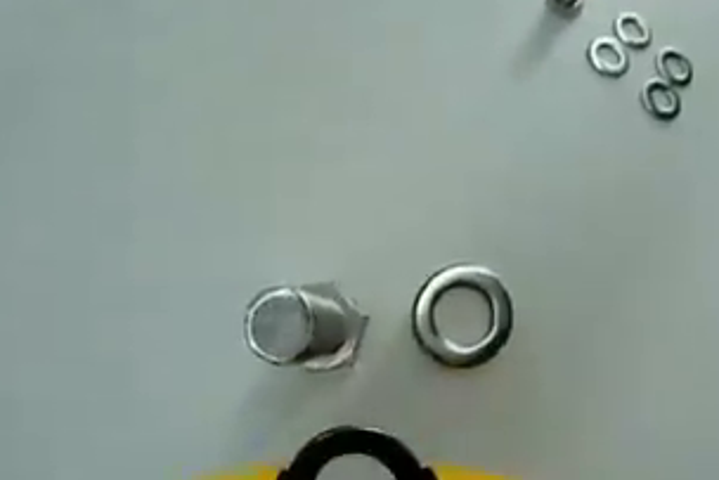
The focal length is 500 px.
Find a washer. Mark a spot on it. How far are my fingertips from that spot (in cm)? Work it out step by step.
Where the fingertips would meet: at (340, 446), depth ≈ 12.4 cm
Washer: at (460, 275), depth ≈ 17.5 cm
Ahead = object depth − fingertip depth = 17.5 − 12.4 = 5.1 cm
Right of the fingertips ≈ 4.2 cm
Down from the fingertips ≈ -4.3 cm
Total distance = √(ahead² + right² + down²) = √(5.1² + 4.2² + (-4.3)²) = 7.9 cm
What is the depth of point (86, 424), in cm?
18.3
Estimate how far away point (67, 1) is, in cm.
22.2
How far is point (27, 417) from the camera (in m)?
0.186
